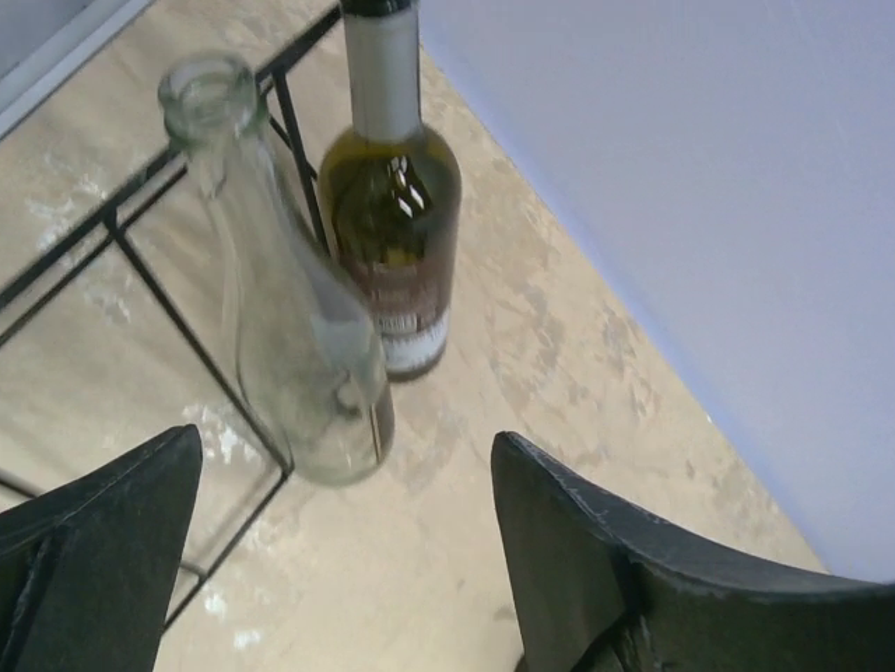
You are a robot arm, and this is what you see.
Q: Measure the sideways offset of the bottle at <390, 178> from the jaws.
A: Something like 1.4 centimeters right.
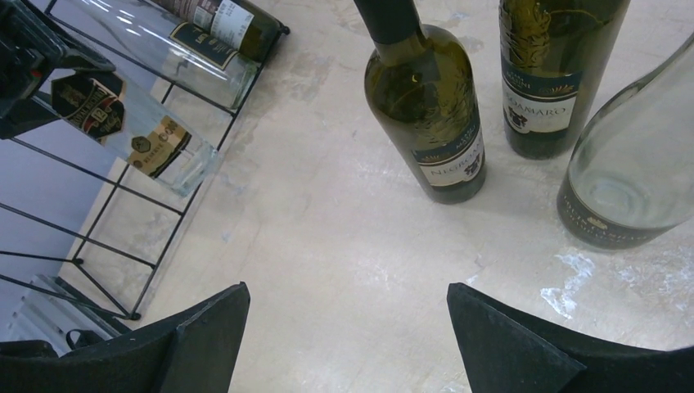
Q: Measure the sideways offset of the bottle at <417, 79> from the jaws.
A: Something like 4.3 centimeters right.
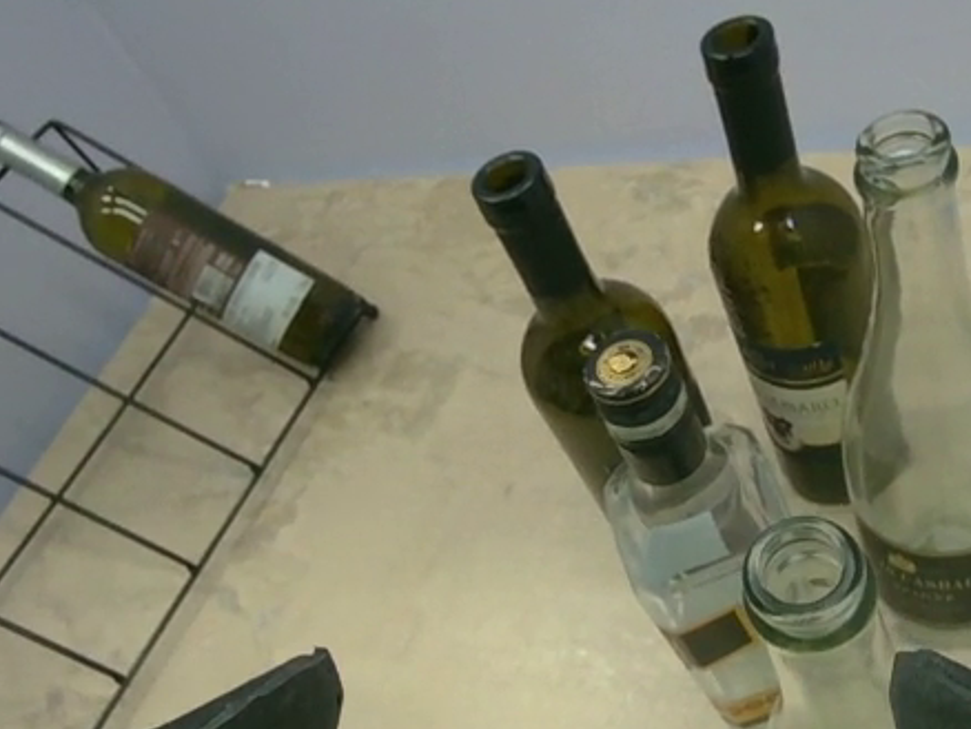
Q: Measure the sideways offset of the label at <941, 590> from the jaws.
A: Something like 15.0 centimeters right.
